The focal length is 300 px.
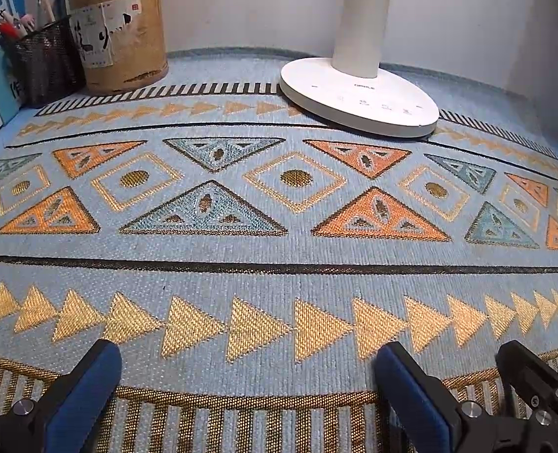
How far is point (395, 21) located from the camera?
293mm

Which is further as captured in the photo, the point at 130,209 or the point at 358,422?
the point at 130,209

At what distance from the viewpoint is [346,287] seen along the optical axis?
5.30 inches

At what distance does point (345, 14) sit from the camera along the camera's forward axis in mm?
239

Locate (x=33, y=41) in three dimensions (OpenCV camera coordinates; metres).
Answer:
(-0.258, -0.218, 0.204)

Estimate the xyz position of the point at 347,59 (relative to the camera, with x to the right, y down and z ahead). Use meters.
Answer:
(0.073, -0.171, 0.271)

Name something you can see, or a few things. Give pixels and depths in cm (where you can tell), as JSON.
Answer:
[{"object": "patterned blue cloth", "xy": [249, 267], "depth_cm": 13.7}, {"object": "black mesh pen cup", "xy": [45, 60]}, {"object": "bamboo pen cup", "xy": [121, 41], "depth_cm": 22.3}]

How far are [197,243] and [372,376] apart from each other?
100 mm

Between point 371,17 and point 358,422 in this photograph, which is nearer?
point 358,422

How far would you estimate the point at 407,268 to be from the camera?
0.14m

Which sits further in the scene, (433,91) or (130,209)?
(433,91)

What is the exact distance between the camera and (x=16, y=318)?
0.335 ft

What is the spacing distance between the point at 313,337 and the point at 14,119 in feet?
1.29

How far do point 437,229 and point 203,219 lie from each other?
13.6 cm

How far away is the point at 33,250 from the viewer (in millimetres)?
130

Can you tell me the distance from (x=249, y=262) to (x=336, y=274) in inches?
1.61

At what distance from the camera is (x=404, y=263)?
0.482 feet

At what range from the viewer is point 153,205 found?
15.8 centimetres
